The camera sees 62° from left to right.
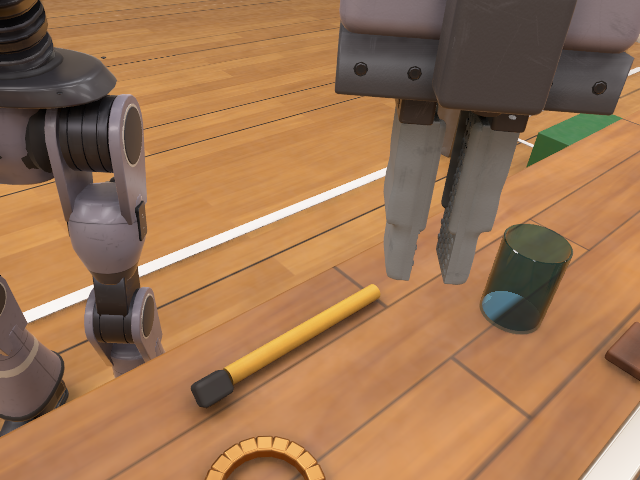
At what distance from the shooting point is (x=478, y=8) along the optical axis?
0.143m

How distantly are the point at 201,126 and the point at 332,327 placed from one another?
7.439ft

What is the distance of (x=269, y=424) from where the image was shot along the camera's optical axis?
1.664 feet

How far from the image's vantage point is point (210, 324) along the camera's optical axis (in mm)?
1606

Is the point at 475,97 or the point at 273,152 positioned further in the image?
the point at 273,152

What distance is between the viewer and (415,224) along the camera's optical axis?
0.718 ft

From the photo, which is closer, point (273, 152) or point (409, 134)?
point (409, 134)

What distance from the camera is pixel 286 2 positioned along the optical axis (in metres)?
4.910

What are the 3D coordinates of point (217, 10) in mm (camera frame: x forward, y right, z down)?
(4500, -872, -1953)

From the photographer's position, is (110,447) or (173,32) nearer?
(110,447)

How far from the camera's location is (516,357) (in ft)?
1.969

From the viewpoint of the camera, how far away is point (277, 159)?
247.1 cm

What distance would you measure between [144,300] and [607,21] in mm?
930

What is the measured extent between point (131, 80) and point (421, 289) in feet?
9.520

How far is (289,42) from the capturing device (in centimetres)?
393.4

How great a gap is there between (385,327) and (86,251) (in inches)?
20.53

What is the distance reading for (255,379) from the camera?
0.548 meters

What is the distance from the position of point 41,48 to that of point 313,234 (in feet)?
4.416

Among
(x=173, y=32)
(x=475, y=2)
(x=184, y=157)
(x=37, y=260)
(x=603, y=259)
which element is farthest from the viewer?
(x=173, y=32)

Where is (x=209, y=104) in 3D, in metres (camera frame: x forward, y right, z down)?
(2.916, -0.609, -0.747)

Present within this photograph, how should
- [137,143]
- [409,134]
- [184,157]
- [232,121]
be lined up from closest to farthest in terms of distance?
[409,134] → [137,143] → [184,157] → [232,121]

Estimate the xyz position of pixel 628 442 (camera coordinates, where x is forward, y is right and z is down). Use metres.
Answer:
(0.321, 0.187, 0.123)

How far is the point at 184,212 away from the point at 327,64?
196.8 cm
